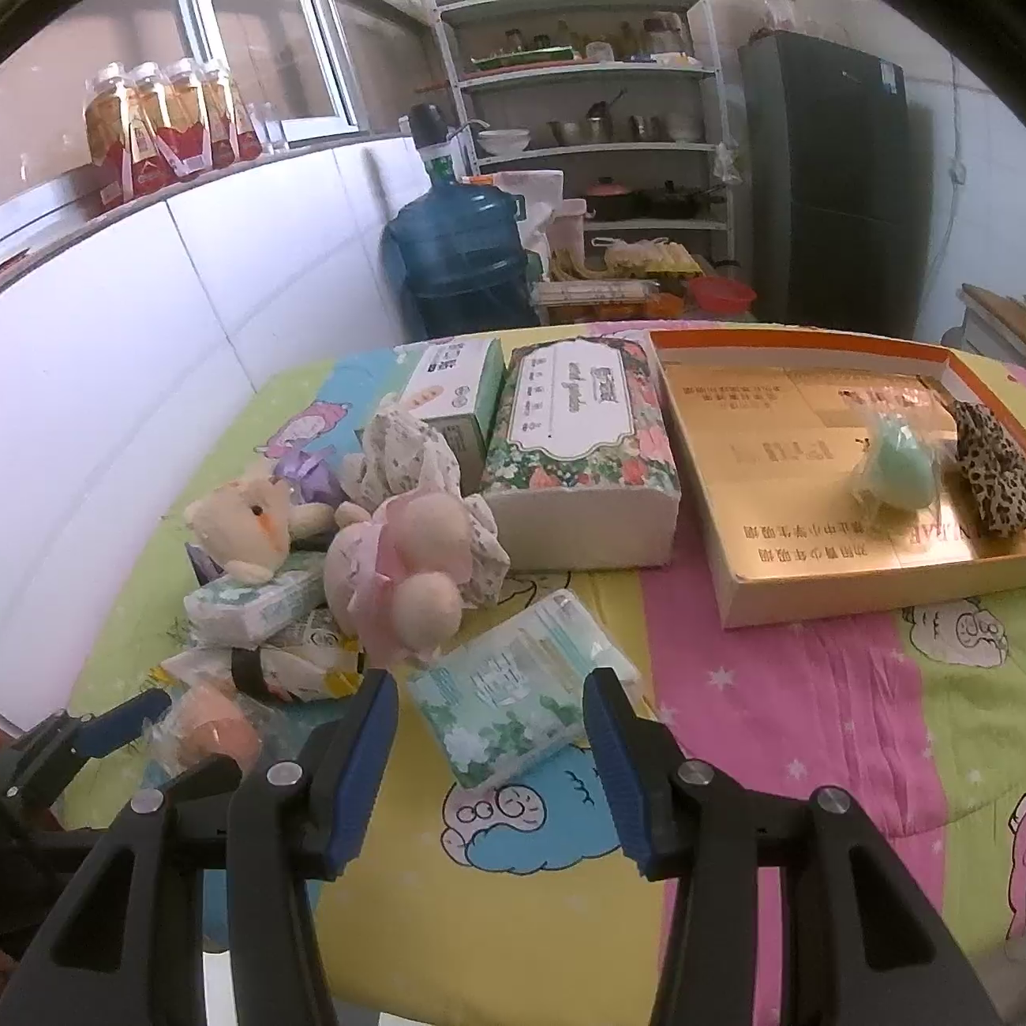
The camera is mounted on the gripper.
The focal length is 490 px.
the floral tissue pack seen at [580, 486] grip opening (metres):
0.08
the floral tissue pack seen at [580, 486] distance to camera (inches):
7
